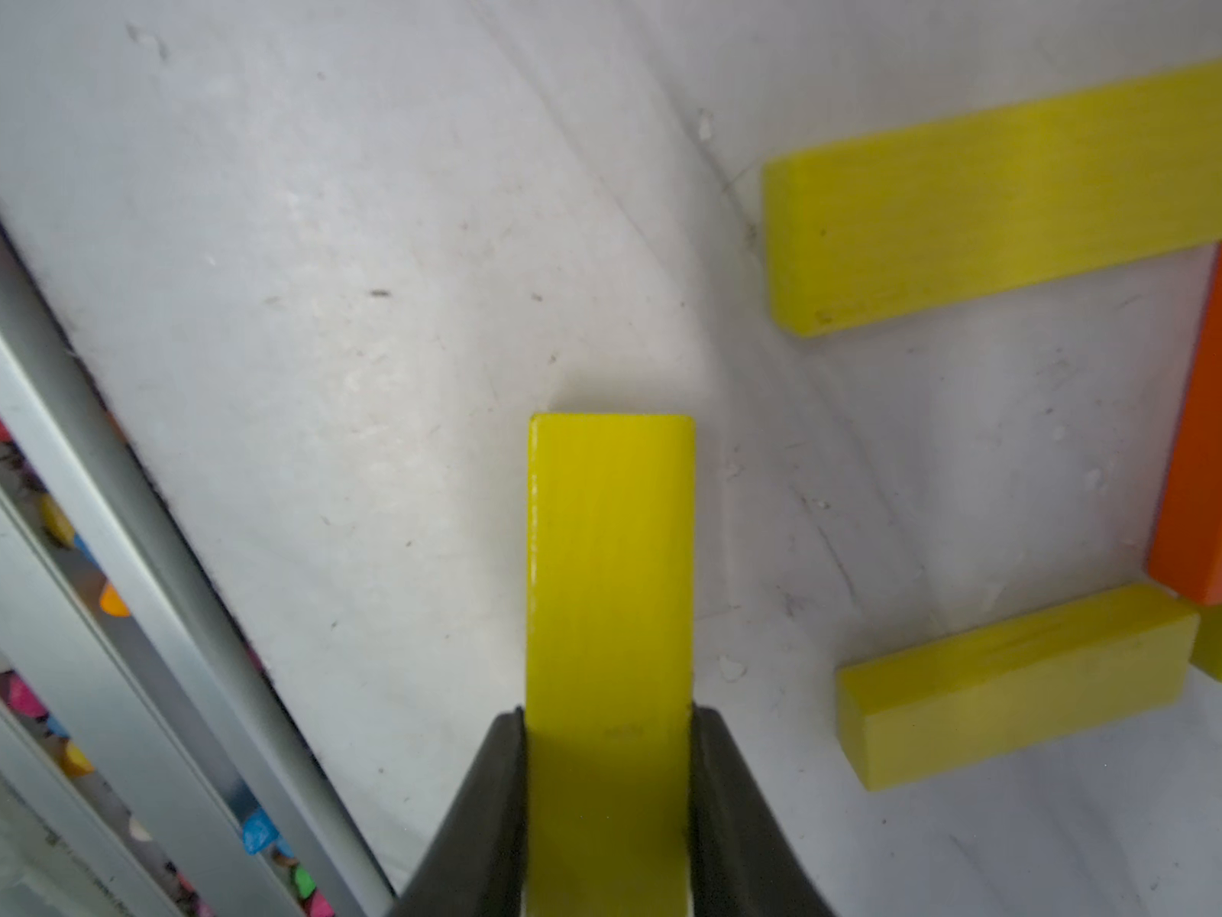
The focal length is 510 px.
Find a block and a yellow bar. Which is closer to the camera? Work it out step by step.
Block: at (1082, 663), depth ≈ 13.1 cm
Yellow bar: at (609, 622), depth ≈ 8.4 cm
Comparison: 8.4 < 13.1
Closer to the camera: yellow bar
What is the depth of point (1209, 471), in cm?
12.1
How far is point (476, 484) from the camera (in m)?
0.110
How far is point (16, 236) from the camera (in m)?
0.086
